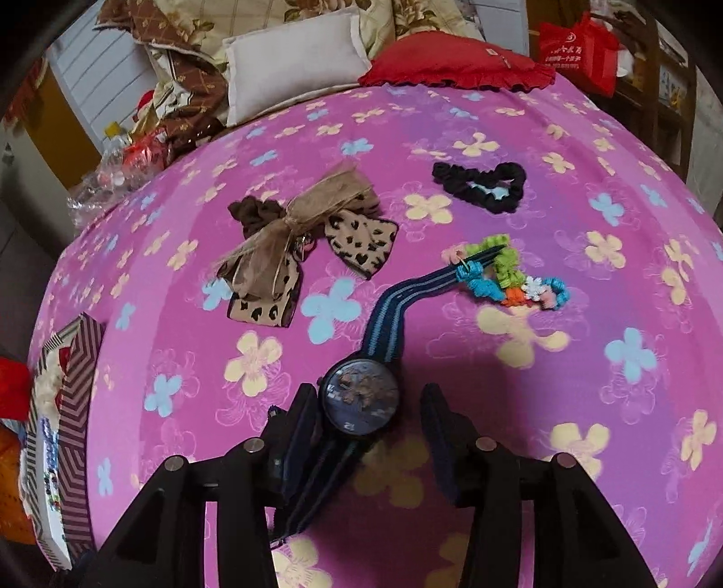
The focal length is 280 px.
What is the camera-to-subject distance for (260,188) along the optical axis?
25.2 cm

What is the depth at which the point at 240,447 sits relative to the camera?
0.240 feet

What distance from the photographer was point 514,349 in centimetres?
12.6

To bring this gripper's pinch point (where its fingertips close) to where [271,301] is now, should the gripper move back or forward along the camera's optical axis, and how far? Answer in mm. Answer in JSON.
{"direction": "forward", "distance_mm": 36}

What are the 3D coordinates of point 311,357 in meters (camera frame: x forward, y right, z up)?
(0.148, -0.029, -0.020)

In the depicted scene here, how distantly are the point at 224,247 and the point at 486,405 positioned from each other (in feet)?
0.76

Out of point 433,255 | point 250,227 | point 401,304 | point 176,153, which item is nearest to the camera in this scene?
point 401,304

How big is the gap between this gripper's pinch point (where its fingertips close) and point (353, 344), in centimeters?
3.1

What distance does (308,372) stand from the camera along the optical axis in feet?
0.47

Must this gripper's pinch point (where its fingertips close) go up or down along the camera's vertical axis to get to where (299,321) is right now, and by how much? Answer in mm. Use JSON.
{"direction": "up", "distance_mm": 36}

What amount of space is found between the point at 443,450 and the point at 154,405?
0.20 m

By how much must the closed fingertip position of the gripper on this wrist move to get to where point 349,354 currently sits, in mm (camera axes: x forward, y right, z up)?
(15, -9, 19)

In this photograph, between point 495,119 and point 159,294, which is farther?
point 495,119

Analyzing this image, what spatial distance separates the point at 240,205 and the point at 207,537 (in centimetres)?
23.6

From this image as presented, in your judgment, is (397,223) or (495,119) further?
(495,119)

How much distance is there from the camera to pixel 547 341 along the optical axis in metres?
0.12

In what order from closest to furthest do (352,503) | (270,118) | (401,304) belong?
(352,503) → (401,304) → (270,118)

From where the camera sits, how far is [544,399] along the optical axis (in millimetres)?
111

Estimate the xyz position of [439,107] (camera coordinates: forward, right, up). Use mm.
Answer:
(281, 101, 283)

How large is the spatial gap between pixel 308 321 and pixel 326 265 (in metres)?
0.04

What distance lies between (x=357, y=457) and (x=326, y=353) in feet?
0.19

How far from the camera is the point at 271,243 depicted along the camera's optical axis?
0.524 ft

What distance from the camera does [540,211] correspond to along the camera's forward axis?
165 millimetres

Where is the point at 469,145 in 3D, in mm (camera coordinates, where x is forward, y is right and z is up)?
(222, 104, 174)

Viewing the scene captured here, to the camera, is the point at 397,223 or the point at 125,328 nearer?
the point at 397,223

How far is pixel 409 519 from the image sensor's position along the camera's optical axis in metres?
0.10

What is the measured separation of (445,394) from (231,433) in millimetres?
117
